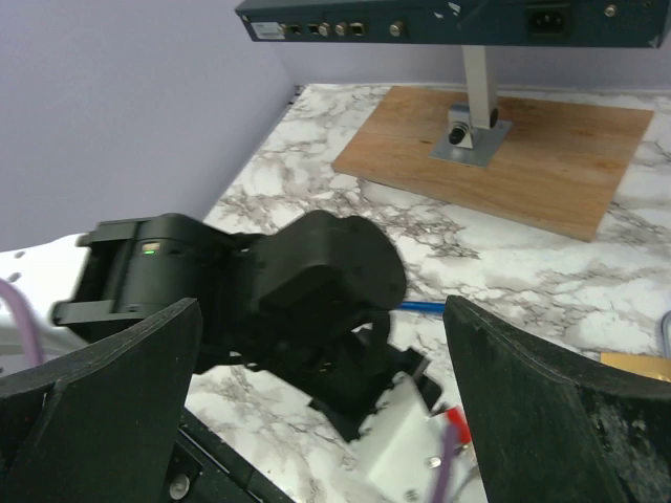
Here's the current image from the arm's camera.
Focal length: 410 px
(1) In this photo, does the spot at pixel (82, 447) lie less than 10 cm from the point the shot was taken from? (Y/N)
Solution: Y
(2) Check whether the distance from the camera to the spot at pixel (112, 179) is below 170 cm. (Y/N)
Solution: Y
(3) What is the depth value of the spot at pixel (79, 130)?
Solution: Approx. 67.7 cm
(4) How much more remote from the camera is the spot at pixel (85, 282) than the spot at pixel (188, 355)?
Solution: Approx. 8.1 cm
